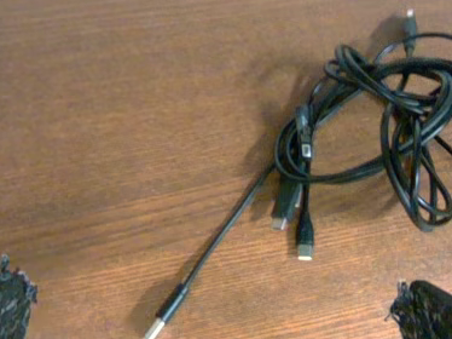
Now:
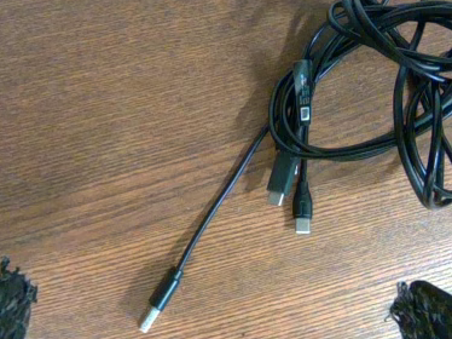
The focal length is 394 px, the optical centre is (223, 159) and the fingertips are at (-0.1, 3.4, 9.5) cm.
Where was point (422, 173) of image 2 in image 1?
[408, 188]
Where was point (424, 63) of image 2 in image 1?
[407, 100]
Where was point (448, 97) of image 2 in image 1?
[427, 125]
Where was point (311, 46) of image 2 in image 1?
[312, 96]
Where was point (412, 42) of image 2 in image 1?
[397, 90]
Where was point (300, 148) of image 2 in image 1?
[302, 176]
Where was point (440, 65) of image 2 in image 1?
[420, 102]
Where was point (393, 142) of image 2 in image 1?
[381, 163]
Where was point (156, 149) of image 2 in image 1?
[173, 179]
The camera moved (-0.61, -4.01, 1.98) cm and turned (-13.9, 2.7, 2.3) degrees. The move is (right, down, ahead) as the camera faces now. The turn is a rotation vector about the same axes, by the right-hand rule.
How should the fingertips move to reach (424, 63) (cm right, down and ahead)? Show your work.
Same point in image 1: (407, 100)
Lens distortion: small
Without the rotation = (407, 100) rotated by (13.9, -2.7, -2.3) degrees = (392, -9)
Parallax in y = -9 - 63 = -72 px
Pixels from centre = -9 - 159 = -168 px
Depth = (focal length · move down - pixels from centre · move ahead) / parallax = (394 · (-4.01) - (-168) · 1.98) / (-72) = (-1579.94 - (-332.64)) / (-72) = -1247.3 / (-72) = 17.3 cm
Right of the camera = (x - centre x) · depth / focal length = (424 - 223) · 17.3 / 394 = 8.8 cm
Down from the camera = (y - centre y) · depth / focal length = (63 - 159) · 17.3 / 394 = -4.2 cm
From the fingertips = (right, down, depth) - fingertips = (8.8, -4.2, 17.3) - (-0.1, 3.4, 9.5) = (8.9, -7.6, 7.8) cm
Between the fingers? no
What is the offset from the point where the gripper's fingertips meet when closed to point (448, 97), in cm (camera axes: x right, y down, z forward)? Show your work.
Same point in image 1: (427, 125)
Lens distortion: small
Without the rotation = (427, 125) rotated by (13.9, -2.7, -2.3) degrees = (411, 18)
Parallax in y = 18 - 97 = -79 px
Pixels from centre = 18 - 159 = -141 px
Depth = (focal length · move down - pixels from centre · move ahead) / parallax = (394 · (-4.01) - (-141) · 1.98) / (-79) = (-1579.94 - (-279.18)) / (-79) = -1300.76 / (-79) = 16.5 cm
Right of the camera ≈ 9.6 cm
Down from the camera ≈ -2.6 cm
From the fingertips = (right, down, depth) - fingertips = (9.6, -2.6, 16.5) - (-0.1, 3.4, 9.5) = (9.7, -6.0, 7.0) cm
Between the fingers? no
